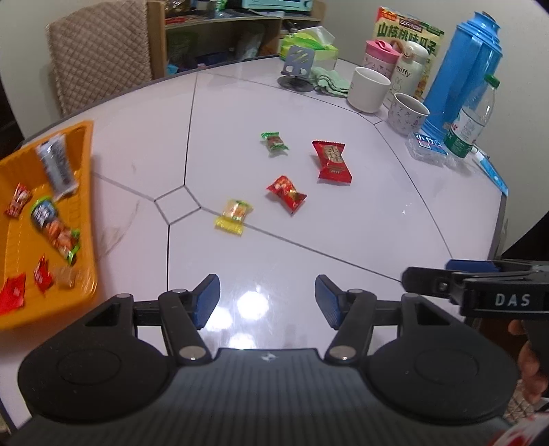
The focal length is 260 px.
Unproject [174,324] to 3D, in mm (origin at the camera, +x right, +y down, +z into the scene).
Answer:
(-30, 35, 74)

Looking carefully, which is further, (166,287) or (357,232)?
(357,232)

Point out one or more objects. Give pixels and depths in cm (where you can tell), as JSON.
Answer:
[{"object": "green candy", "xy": [273, 142], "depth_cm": 37.3}, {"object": "pink cup", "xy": [381, 57], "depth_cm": 47.9}, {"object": "water bottle", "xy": [470, 116]}, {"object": "small red packet", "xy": [286, 193], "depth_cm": 31.0}, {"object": "yellow packet", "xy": [234, 215], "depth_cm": 29.0}, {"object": "phone stand", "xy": [296, 67], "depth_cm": 49.2}]

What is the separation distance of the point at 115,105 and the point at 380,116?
0.58 m

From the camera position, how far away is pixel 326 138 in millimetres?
427

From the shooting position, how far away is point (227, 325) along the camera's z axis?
0.23 m

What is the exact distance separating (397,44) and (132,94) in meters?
0.69

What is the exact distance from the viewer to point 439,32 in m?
0.43

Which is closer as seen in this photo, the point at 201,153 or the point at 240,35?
the point at 201,153

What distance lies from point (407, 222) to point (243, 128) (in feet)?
0.99

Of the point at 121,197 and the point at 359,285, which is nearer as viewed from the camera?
the point at 359,285

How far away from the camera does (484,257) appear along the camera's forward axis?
1.044ft

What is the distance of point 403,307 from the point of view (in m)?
0.08

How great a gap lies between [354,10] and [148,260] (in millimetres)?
1420

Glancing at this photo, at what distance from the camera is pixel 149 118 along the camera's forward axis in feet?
1.34

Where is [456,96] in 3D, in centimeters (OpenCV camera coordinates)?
(41.1, -26.1, 39.5)

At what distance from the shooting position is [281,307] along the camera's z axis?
24.7 cm

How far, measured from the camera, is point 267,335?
228 mm
